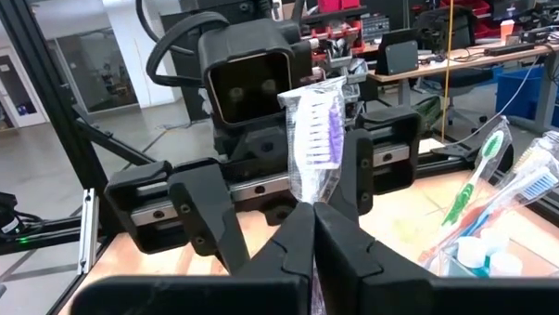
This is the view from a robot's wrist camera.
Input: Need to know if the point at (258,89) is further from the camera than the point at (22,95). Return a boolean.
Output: False
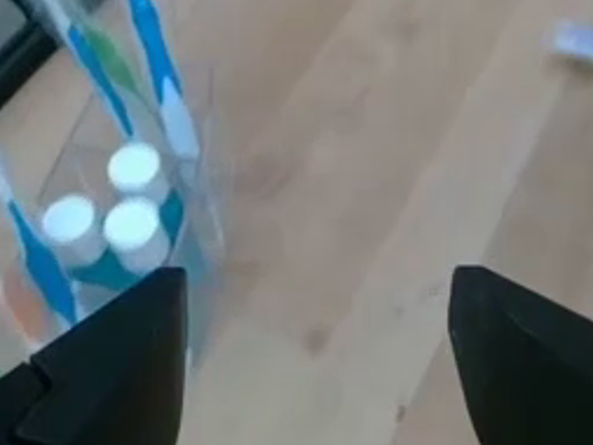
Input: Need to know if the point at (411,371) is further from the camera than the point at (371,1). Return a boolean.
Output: False
